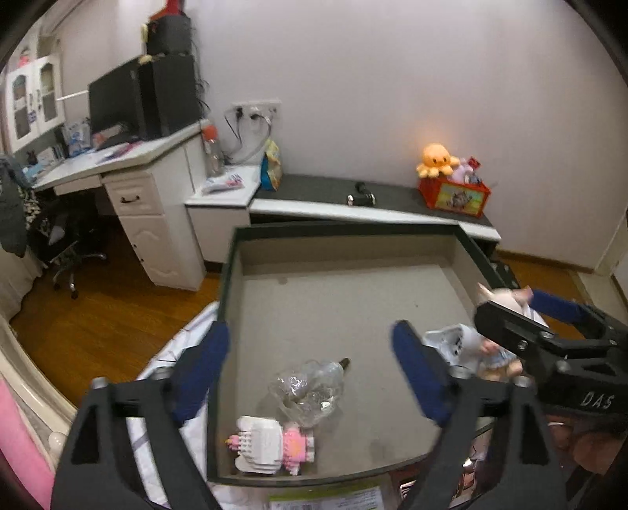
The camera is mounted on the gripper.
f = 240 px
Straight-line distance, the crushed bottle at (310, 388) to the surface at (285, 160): 46.6in.
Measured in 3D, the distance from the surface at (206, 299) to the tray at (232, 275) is 39.6in.
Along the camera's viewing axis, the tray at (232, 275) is 8.8in out.
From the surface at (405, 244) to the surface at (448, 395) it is 9.4in.
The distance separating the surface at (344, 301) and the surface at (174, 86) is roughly 43.0in.
